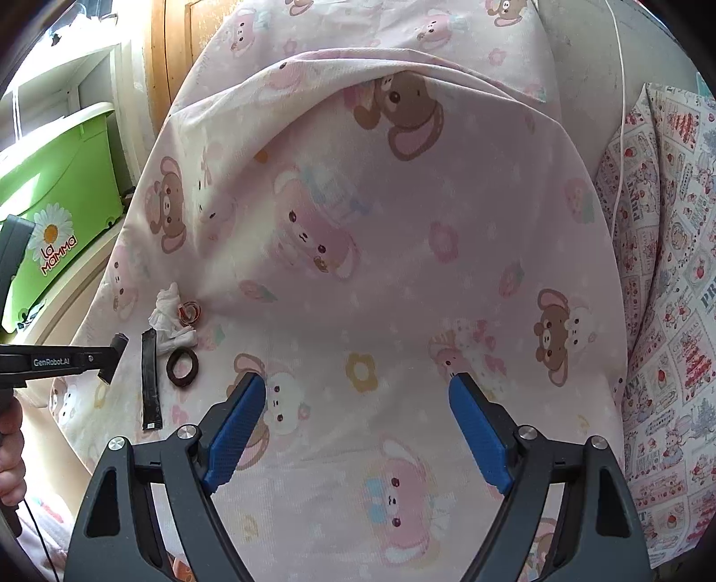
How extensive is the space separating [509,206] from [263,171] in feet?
0.51

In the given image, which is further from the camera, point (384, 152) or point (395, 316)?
point (395, 316)

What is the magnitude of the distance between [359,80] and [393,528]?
24.8 cm

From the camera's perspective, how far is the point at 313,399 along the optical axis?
0.633ft

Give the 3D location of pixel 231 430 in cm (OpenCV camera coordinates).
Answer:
(-4.1, 4.2, 7.6)

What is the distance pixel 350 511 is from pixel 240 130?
0.791ft

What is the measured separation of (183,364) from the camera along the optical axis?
8.24 inches

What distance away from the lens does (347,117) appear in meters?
0.12

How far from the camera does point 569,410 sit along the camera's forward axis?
0.17 metres

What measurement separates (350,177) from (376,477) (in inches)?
7.14

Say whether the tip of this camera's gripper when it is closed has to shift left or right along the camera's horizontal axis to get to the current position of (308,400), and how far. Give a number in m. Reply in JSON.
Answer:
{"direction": "left", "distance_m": 0.038}

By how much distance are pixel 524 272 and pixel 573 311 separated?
0.225 ft

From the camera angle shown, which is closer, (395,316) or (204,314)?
(395,316)

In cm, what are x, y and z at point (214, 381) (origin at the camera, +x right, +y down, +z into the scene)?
(-11.9, 6.6, 20.0)

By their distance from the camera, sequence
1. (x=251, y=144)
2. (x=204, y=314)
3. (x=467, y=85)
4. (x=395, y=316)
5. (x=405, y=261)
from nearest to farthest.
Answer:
(x=467, y=85)
(x=251, y=144)
(x=405, y=261)
(x=395, y=316)
(x=204, y=314)

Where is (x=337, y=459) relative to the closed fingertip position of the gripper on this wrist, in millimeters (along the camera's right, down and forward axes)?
(-14, 67, 30)

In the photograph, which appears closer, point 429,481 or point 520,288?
point 429,481

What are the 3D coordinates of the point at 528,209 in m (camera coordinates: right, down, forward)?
(0.108, -0.058, 0.142)

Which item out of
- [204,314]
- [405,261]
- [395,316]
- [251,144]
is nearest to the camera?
[251,144]

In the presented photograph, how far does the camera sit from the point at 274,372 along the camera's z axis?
0.685 feet

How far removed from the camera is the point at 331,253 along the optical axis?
0.591ft

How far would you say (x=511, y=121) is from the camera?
0.345 ft

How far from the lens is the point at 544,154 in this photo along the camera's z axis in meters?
0.12

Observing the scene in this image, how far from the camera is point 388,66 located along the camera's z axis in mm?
98

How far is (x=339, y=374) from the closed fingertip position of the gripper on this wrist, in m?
0.08

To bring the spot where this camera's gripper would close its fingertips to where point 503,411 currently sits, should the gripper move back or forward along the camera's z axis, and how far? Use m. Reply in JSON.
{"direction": "back", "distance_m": 0.048}

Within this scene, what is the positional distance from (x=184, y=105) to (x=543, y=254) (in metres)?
0.43
